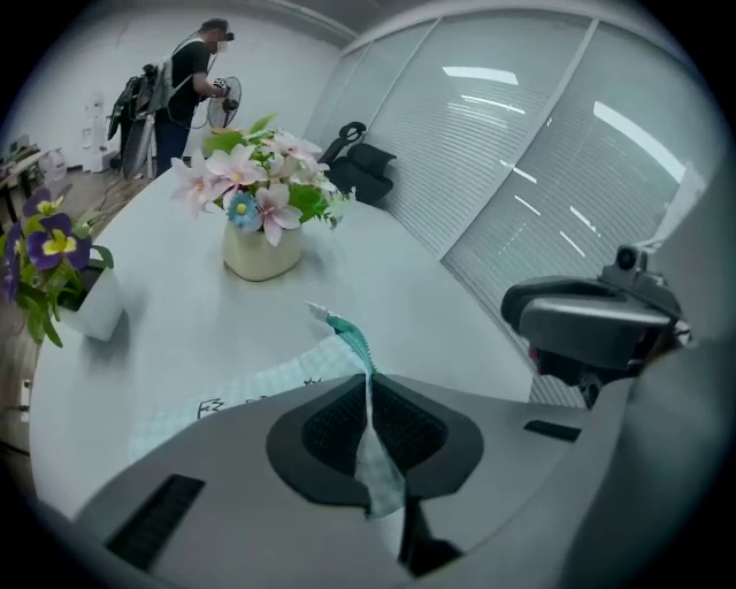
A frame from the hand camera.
Quick one: depth of the spot at column 237, row 298?
Roughly 0.199 meters
Checking: how far is the spot at column 384, row 347 from my camera right now?
Roughly 0.256 meters
Can you see whether the spot at column 454, row 232 or the spot at column 255, row 382 is farther from the camera?
The spot at column 454, row 232
Not the pixel distance, the real one: how far is the spot at column 284, row 275 from the spot at column 384, row 347?
Roughly 0.196 meters
Is the spot at column 284, row 275 in excess of 0.45 meters from the lens? True or false?
False
Looking at this photo, what's the depth of the spot at column 483, row 250?
Roughly 0.577 meters
Between the spot at column 237, row 298 and the spot at column 454, row 232, how far is it?
Roughly 0.747 meters
Estimate how far from the lens the spot at column 380, row 168 is.
Roughly 0.831 meters
